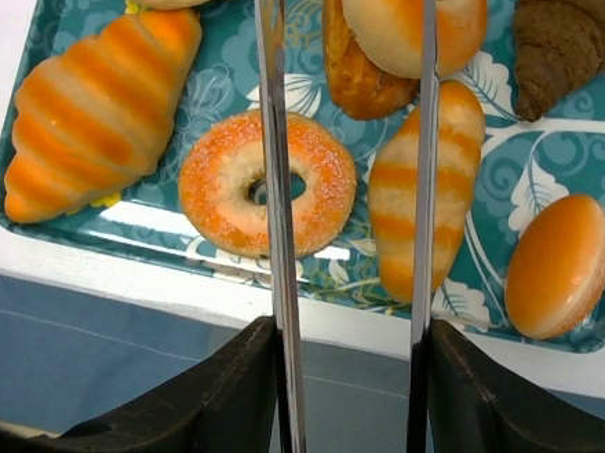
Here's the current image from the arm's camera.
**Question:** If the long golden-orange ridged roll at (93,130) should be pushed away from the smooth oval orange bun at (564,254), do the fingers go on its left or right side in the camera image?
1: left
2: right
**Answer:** 2

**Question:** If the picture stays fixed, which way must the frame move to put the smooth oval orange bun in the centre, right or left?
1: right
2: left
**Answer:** 1

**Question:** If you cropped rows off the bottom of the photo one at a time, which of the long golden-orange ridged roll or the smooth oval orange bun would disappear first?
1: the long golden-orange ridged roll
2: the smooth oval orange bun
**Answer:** 2

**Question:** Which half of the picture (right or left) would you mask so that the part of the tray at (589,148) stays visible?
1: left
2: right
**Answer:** 1

